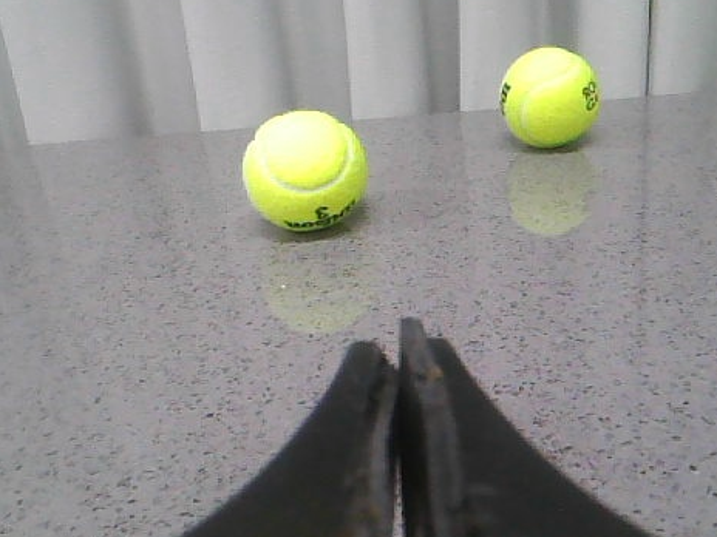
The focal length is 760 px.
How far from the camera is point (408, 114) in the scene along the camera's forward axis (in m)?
0.657

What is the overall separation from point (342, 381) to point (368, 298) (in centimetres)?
24.2

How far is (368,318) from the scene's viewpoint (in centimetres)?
33.0

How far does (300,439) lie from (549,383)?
19.8 cm

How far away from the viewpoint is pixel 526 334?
303 mm

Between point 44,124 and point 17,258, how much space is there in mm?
275

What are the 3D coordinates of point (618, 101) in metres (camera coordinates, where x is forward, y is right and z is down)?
(0.622, 0.219, -0.141)

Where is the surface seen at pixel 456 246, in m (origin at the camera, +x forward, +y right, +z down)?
(0.389, 0.051, -0.012)

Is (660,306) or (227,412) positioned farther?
(660,306)

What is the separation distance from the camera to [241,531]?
0.228 feet

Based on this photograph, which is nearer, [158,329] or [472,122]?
[158,329]

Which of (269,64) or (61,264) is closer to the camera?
(61,264)

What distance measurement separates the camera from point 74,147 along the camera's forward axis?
67.8 centimetres

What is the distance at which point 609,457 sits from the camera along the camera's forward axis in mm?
233

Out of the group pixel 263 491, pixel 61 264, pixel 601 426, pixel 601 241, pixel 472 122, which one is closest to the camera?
pixel 263 491

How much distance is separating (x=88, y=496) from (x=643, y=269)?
244 mm

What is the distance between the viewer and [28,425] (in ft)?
0.953

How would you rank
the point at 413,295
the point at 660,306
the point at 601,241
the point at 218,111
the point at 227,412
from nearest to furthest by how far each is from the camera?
1. the point at 227,412
2. the point at 660,306
3. the point at 413,295
4. the point at 601,241
5. the point at 218,111

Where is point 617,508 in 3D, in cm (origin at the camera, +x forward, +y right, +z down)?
(21.3, 7.2, 6.6)

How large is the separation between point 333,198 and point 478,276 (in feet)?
0.316

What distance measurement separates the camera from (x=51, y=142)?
2.250 ft

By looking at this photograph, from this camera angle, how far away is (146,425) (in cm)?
28.0

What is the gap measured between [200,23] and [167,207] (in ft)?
0.696
